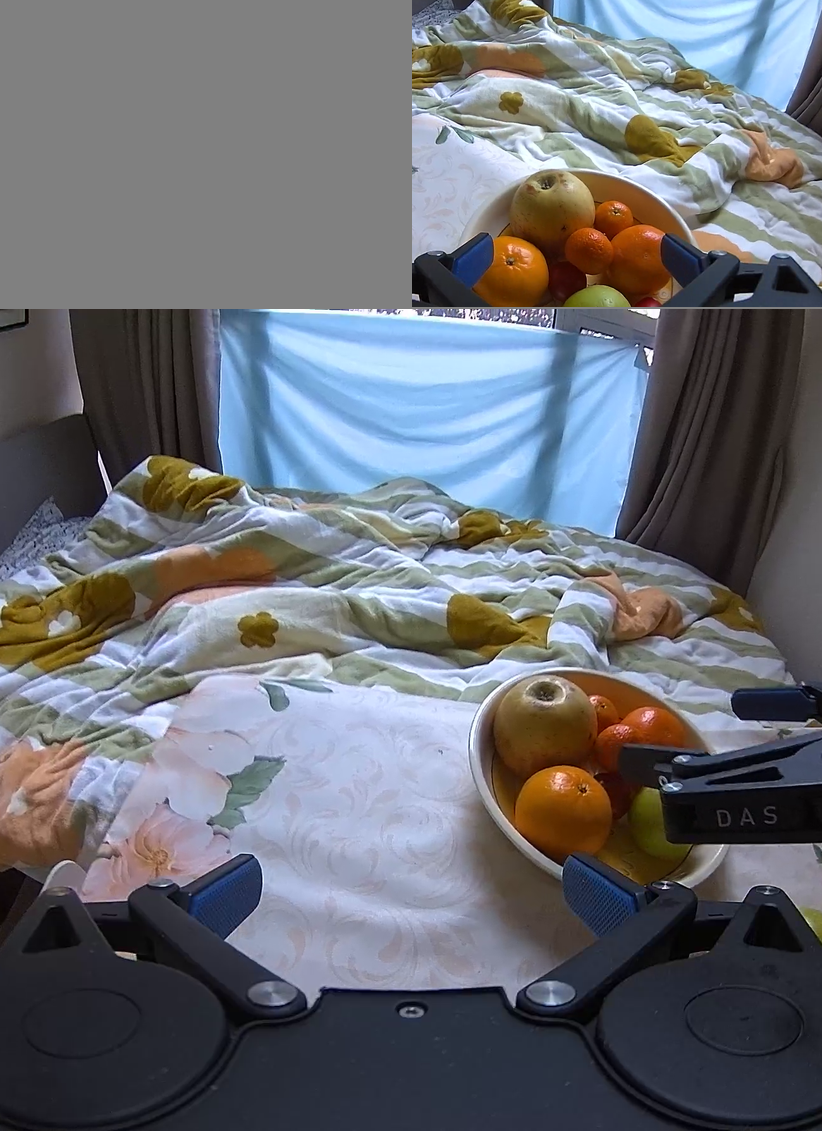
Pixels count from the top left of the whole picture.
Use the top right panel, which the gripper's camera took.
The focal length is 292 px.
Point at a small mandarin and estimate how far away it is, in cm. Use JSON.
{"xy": [589, 250], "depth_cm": 19.7}
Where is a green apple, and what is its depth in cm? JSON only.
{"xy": [596, 302], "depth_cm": 16.9}
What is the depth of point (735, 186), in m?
0.605
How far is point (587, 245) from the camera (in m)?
0.199
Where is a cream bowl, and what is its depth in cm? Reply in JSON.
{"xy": [648, 194], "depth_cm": 26.5}
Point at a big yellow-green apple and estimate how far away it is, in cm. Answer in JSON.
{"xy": [550, 206], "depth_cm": 21.2}
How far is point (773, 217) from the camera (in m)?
0.546
